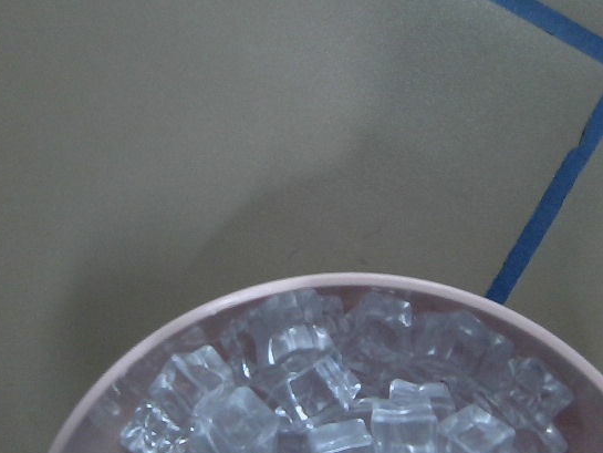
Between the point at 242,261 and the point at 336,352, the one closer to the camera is the point at 336,352.
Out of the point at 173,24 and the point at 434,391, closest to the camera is the point at 434,391.
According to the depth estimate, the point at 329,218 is 24.3 cm from the camera.
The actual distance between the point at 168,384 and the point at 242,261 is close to 7.1 cm.
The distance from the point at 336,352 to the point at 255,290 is 5.8 cm.
